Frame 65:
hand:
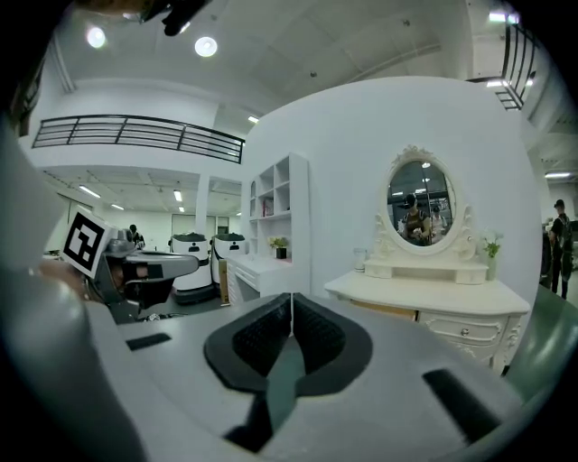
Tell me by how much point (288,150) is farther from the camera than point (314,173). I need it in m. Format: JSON {"answer_m": 0.37}
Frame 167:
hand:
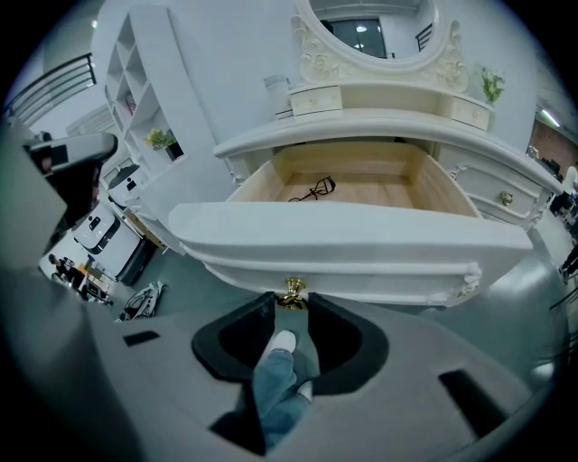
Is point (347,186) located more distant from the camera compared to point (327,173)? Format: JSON {"answer": false}
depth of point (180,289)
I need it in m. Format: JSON {"answer_m": 0.87}
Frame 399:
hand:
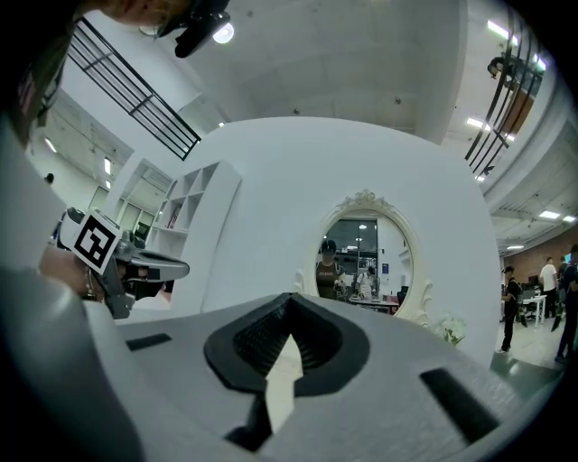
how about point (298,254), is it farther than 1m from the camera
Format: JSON {"answer": false}
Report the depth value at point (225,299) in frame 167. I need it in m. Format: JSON {"answer_m": 0.76}
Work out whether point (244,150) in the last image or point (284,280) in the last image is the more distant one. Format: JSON {"answer": "point (244,150) in the last image"}
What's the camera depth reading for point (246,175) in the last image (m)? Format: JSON {"answer_m": 1.19}
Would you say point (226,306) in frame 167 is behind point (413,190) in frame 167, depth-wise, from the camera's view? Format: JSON {"answer": true}
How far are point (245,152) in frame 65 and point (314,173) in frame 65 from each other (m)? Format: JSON {"answer_m": 2.62}
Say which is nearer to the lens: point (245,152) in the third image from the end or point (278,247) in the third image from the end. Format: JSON {"answer": "point (278,247) in the third image from the end"}
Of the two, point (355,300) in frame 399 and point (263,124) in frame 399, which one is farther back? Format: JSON {"answer": "point (263,124) in frame 399"}
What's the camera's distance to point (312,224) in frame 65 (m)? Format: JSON {"answer_m": 1.40}
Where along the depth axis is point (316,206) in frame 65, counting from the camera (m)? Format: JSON {"answer_m": 1.37}
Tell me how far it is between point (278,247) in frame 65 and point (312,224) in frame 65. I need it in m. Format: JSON {"answer_m": 0.48}
